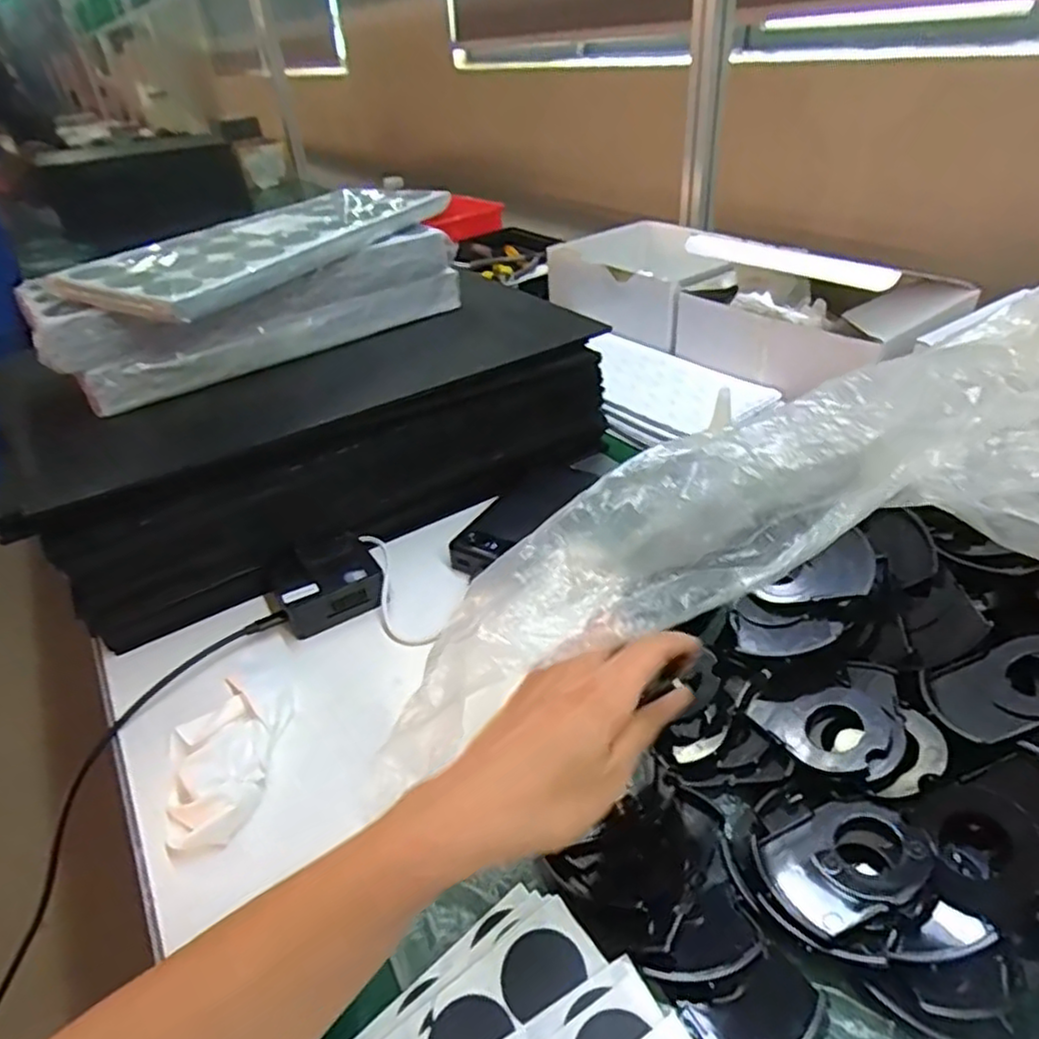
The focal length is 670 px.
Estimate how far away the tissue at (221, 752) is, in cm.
42.5
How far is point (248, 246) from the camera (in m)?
0.613
